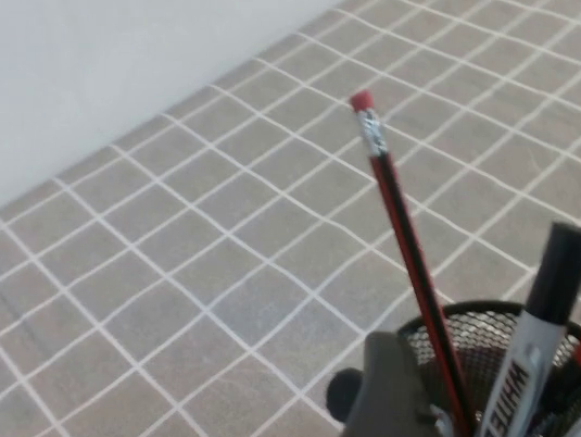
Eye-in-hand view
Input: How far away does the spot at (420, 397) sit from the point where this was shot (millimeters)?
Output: The spot at (420, 397) appears at a camera distance of 83 mm.
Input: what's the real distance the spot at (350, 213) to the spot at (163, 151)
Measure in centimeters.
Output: Taking depth into account, the spot at (350, 213) and the spot at (163, 151) are 15.6 cm apart.
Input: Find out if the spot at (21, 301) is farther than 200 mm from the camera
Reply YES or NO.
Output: YES
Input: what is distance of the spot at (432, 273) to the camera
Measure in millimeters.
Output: Looking through the camera, the spot at (432, 273) is about 374 mm away.
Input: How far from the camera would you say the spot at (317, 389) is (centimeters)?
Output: From the lens, the spot at (317, 389) is about 33.0 cm away.
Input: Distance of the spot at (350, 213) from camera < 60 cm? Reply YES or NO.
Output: YES
